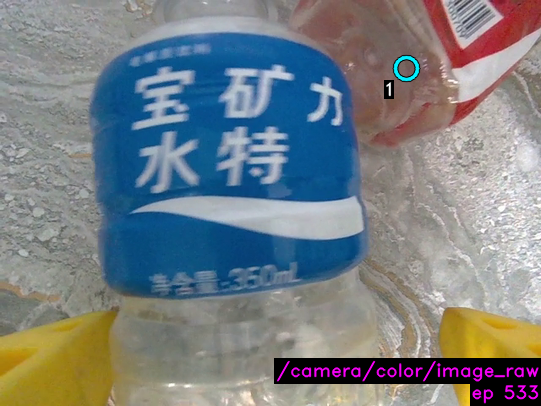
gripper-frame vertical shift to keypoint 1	Up: 67 millimeters
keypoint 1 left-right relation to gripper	Right
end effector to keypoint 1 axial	16 millimeters
